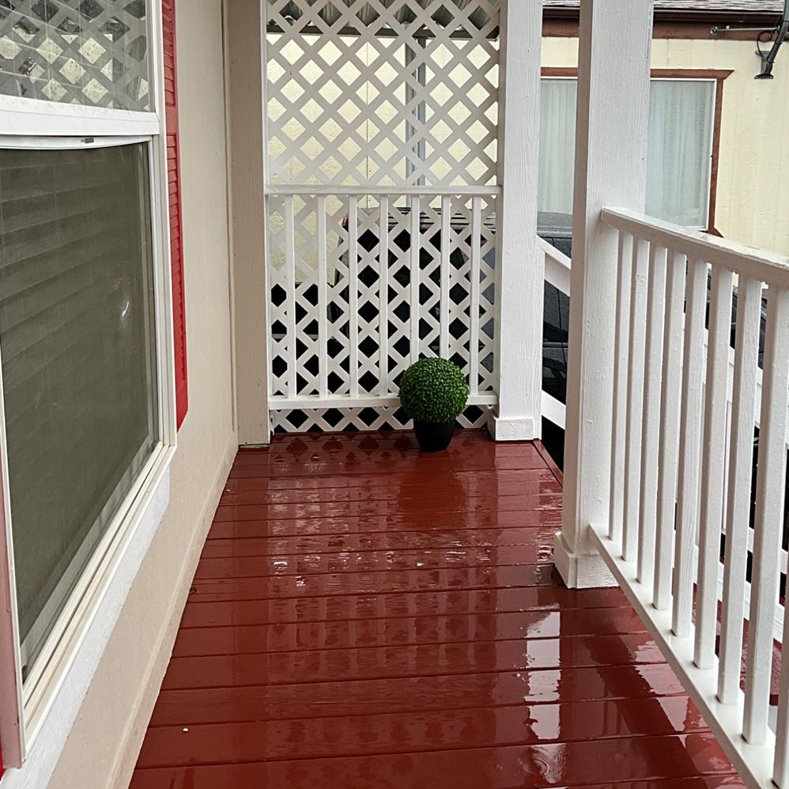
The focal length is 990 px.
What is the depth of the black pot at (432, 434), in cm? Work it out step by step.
Endpoints: (413, 425), (456, 425)
Physical size ~ 17.7 cm
Size in pixels = 456 - 413 = 43 px
Distance = focal length * physical size / size in pixels = 990 * 17.7 / 43 = 407.5 cm
